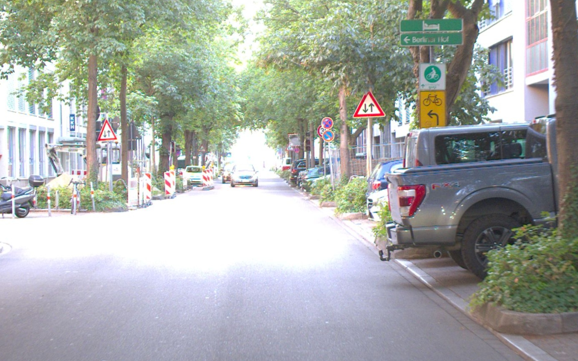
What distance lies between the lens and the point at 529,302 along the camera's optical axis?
12752 mm

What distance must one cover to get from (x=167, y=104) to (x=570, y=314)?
2400 inches

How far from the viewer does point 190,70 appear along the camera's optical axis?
237 ft

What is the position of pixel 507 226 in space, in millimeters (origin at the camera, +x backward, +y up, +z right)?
(-17437, -552, 2637)

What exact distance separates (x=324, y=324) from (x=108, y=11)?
32.0m

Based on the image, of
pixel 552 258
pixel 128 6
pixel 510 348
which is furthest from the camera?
pixel 128 6

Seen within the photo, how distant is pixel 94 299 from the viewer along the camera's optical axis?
1594 centimetres

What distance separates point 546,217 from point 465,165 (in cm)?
199

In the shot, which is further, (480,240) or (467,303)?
(480,240)

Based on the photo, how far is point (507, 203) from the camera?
17794mm

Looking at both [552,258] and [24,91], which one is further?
[24,91]

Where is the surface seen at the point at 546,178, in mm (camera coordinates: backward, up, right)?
(-17443, 21, 3116)

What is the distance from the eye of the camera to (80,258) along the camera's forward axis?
22958mm

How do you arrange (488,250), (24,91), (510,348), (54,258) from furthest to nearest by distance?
(24,91) → (54,258) → (488,250) → (510,348)

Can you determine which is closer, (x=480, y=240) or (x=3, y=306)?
(x=3, y=306)

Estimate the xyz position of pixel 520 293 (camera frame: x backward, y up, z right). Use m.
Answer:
(-12.97, -1.01, 2.08)

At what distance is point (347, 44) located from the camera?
3494 cm

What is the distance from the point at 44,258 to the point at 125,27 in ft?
92.3

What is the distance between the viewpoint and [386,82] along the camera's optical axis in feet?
125

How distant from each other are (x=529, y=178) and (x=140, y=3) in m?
28.5

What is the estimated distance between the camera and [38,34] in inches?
1786

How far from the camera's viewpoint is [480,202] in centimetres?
1744

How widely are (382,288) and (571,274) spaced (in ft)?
15.2
